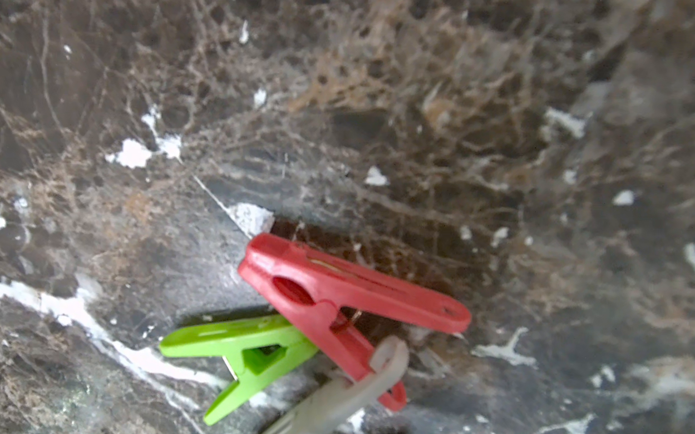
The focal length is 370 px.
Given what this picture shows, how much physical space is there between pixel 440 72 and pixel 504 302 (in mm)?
53

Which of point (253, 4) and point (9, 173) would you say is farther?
point (9, 173)

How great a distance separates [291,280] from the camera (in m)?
0.09

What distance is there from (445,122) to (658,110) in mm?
39

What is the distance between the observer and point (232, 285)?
0.11m

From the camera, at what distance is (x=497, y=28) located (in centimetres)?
8.3

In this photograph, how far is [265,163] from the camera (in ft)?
0.31

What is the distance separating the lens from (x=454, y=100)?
0.09 meters

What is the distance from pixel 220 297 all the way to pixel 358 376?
1.81 inches

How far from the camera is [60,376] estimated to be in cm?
12.8

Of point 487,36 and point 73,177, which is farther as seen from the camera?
point 73,177

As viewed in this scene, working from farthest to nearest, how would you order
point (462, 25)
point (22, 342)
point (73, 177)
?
point (22, 342) > point (73, 177) > point (462, 25)

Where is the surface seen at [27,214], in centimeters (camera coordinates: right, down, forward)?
(-10.6, -0.1, 11.0)

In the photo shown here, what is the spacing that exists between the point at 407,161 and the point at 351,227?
0.02 meters

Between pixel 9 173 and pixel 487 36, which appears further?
pixel 9 173

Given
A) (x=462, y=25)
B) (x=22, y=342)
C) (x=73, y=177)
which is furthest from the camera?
(x=22, y=342)

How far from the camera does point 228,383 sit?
4.58 inches

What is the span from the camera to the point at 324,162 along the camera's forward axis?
0.308 feet

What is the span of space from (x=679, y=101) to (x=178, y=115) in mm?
108

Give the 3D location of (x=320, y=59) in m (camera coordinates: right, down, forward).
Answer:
(-0.007, -0.033, 0.088)

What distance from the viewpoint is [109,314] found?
0.381ft

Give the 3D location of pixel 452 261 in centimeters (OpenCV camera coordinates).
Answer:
(2.5, 1.1, 9.6)
